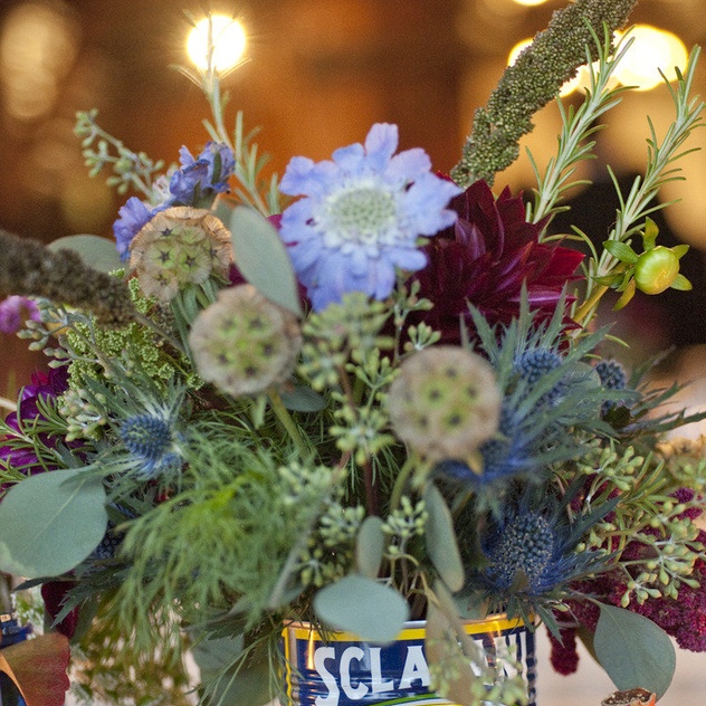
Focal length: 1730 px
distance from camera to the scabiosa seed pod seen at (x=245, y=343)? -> 63.1 centimetres or so.
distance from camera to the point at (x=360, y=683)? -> 70.5 centimetres or so.
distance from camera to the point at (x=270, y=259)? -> 63.1 centimetres or so.
